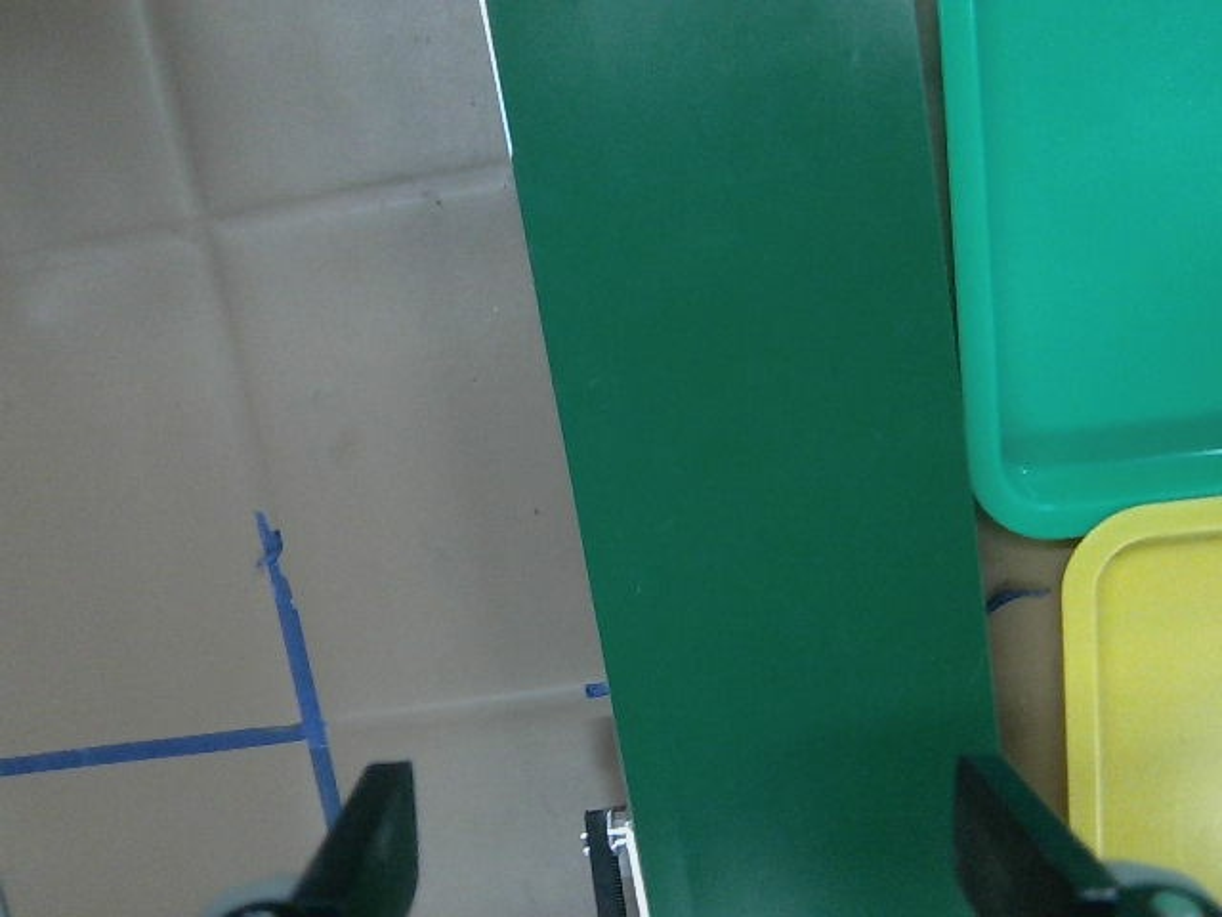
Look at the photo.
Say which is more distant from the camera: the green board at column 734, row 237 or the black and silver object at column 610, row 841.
black and silver object

